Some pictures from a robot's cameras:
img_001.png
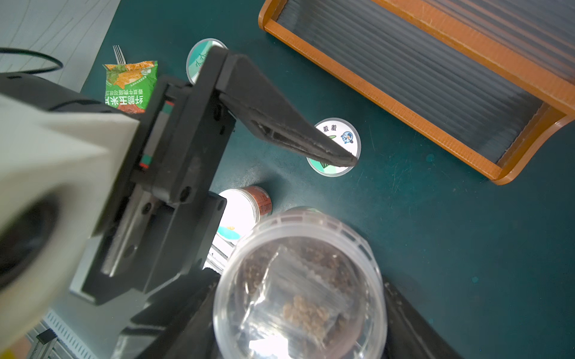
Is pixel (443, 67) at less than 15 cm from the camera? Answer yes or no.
No
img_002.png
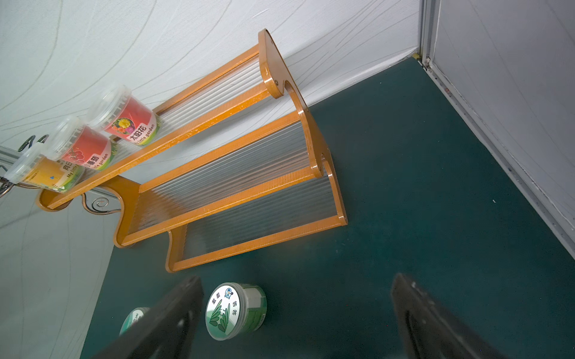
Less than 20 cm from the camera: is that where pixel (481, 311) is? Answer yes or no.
No
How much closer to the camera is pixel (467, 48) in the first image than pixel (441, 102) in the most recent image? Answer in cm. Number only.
25.0
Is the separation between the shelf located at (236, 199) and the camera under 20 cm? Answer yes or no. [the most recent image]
No
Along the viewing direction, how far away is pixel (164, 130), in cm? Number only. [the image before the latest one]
9.5
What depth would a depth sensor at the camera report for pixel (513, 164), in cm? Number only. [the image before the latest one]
30.9
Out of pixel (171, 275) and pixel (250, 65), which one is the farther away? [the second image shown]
pixel (171, 275)
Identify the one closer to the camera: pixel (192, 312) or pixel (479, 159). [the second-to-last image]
pixel (192, 312)
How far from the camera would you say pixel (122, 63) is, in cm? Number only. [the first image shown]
48.6
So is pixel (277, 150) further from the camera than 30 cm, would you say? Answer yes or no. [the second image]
Yes
